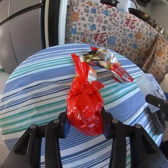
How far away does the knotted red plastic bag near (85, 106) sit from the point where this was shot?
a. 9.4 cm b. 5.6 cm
a
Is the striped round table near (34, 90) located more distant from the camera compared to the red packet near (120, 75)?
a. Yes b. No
b
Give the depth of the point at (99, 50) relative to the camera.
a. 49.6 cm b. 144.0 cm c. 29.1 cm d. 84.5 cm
c
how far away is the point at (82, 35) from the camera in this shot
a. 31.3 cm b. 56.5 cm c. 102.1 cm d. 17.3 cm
b
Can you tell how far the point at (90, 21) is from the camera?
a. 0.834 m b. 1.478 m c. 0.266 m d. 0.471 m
d
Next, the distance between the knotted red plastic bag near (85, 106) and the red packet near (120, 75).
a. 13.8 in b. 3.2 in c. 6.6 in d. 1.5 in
c
